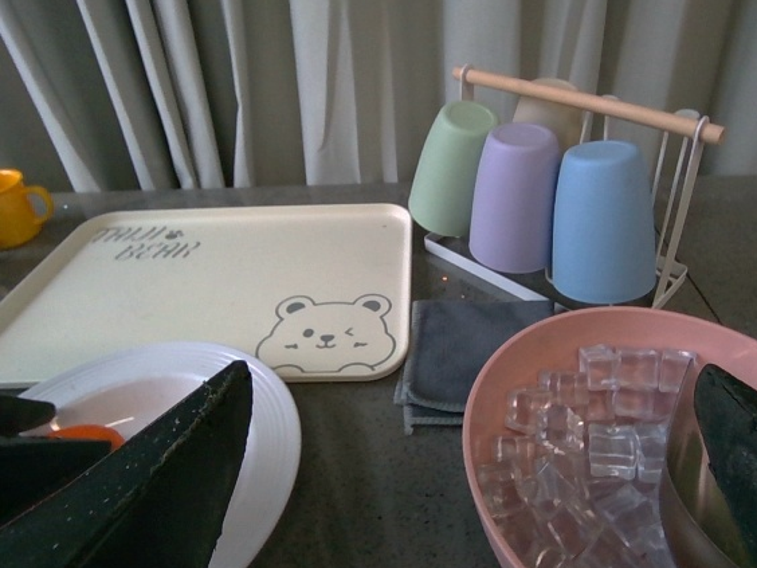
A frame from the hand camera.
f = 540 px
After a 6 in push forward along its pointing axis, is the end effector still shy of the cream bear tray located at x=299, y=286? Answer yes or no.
Yes

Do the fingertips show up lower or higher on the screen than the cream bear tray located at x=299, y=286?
Lower

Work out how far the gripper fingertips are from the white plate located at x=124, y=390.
358 mm

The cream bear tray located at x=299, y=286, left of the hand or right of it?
Left

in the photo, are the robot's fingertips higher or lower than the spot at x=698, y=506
Higher

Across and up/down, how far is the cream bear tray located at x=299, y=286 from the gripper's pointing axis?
132 mm left and 208 mm down

